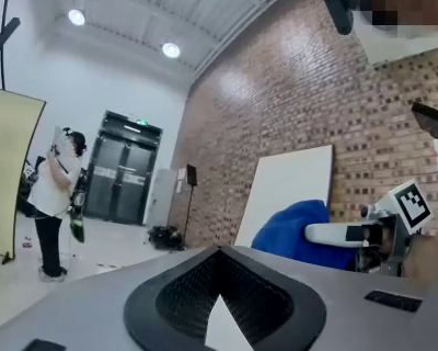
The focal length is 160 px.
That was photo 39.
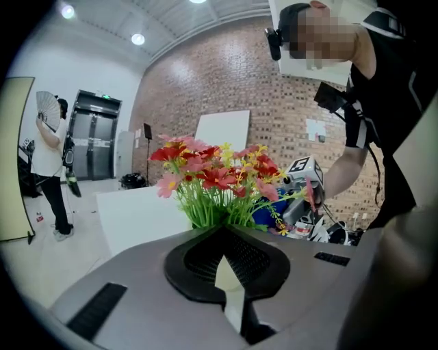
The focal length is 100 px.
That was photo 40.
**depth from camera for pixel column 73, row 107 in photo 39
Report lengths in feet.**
approximately 12.2 ft

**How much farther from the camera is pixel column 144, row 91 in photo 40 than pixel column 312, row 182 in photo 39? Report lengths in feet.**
4.8 ft

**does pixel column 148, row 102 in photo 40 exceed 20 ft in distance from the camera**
no

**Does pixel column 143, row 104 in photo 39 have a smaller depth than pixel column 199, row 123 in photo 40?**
no

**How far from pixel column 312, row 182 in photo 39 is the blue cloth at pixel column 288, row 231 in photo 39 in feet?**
approximately 4.3 ft

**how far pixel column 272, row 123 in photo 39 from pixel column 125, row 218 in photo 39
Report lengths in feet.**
approximately 16.0 ft

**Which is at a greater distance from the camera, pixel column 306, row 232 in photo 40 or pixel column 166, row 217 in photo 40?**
pixel column 306, row 232 in photo 40

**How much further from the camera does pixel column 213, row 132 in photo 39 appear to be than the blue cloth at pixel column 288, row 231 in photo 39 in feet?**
approximately 10.3 ft

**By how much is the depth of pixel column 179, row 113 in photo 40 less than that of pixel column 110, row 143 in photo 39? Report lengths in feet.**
8.2 ft

